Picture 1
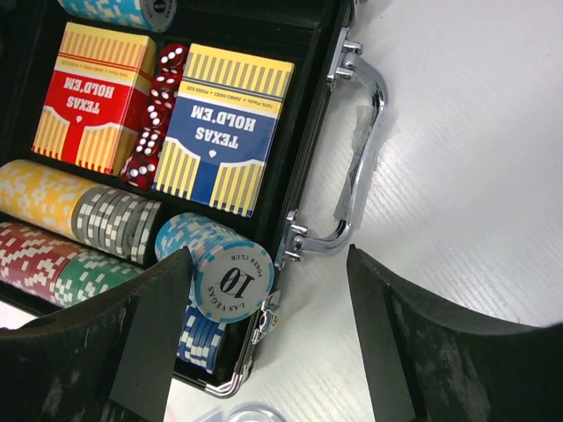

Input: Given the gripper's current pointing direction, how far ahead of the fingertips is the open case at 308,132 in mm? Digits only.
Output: 72
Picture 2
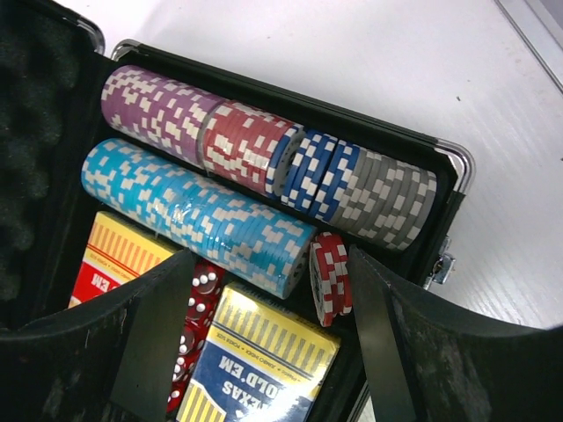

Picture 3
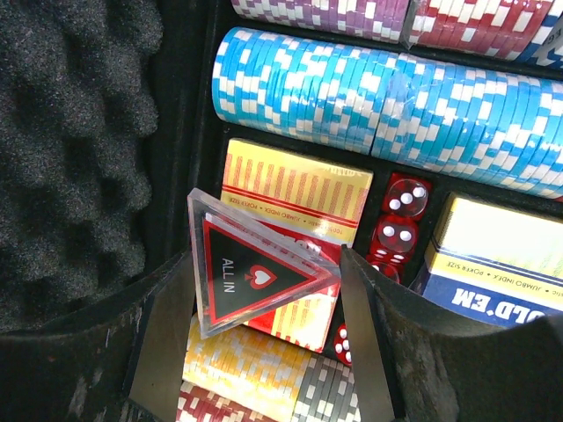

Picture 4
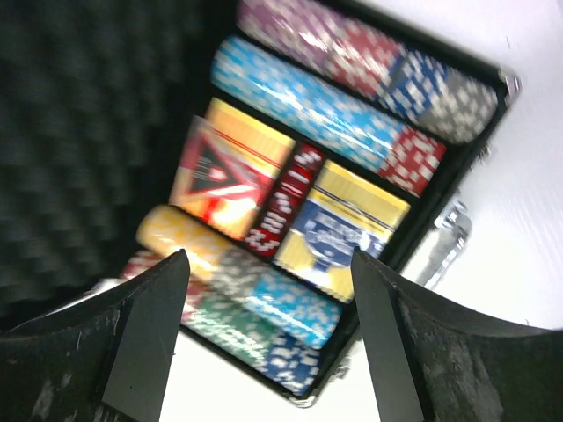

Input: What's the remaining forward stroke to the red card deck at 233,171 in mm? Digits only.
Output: 116
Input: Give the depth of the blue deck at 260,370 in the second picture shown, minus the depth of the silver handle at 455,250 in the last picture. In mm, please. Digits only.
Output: -92
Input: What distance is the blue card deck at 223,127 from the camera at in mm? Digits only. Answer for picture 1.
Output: 200
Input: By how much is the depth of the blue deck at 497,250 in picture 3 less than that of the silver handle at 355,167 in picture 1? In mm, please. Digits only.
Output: 68
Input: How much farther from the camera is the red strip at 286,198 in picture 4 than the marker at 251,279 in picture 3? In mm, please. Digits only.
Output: 131
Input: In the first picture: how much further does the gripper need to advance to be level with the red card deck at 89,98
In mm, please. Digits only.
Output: 120
